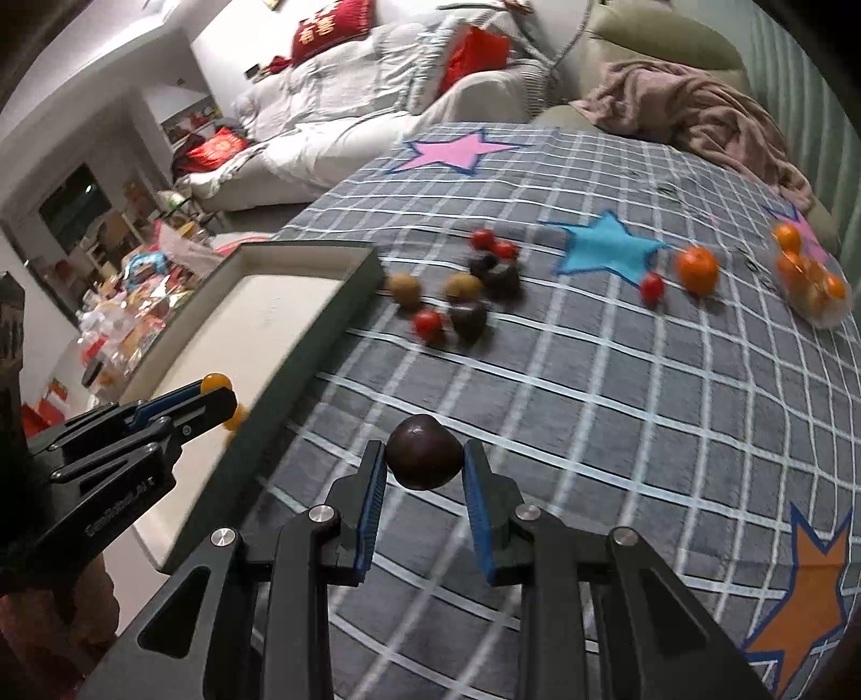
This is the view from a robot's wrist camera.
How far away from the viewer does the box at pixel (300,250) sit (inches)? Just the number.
12.0
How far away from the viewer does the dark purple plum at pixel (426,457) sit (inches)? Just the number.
4.4
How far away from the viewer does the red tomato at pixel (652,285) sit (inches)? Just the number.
7.5
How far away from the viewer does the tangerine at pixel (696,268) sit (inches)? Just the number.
7.0
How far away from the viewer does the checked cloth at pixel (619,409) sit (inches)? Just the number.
6.5
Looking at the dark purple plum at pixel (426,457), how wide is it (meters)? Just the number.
0.028
